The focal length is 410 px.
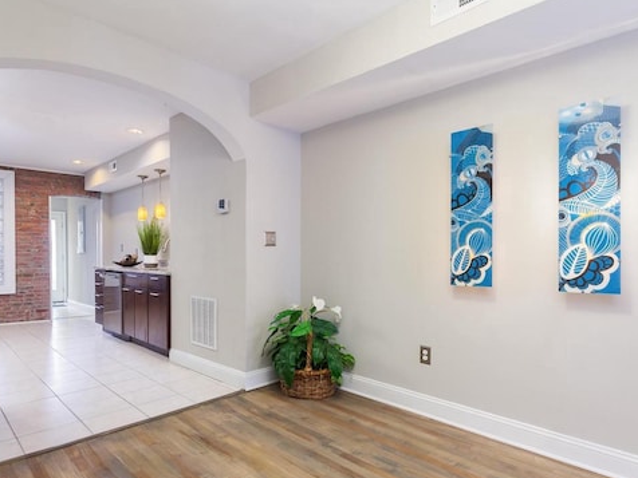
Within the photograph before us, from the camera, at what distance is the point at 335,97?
302 cm

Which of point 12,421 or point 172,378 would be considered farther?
point 172,378

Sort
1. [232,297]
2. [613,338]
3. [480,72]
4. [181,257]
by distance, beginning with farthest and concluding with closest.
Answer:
[181,257], [232,297], [480,72], [613,338]

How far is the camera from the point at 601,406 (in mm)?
2156

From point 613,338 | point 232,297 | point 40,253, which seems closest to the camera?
point 613,338

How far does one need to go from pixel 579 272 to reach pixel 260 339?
8.22 feet

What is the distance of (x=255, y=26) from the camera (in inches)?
107

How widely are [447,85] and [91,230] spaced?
25.9 ft

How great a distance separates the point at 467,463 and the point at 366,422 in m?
0.76

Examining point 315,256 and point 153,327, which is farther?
point 153,327

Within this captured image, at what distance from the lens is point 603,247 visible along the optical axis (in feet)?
6.98

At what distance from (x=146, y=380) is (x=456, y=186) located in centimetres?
316

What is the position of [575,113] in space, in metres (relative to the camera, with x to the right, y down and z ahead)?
(1.42, -0.69, 2.23)

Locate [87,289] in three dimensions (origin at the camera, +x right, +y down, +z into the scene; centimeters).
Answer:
(-481, 107, 865)

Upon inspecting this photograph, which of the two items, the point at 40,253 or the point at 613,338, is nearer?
the point at 613,338

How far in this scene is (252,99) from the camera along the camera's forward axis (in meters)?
3.54

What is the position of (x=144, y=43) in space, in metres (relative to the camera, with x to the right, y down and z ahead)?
(-1.21, -1.36, 2.91)

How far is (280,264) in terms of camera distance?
12.4 ft

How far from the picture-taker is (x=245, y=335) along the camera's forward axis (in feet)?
11.6

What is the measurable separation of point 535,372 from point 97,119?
4.92 metres

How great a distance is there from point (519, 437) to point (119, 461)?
2.36 m

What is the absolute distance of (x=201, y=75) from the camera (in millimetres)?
3254

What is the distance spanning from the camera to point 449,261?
2824mm
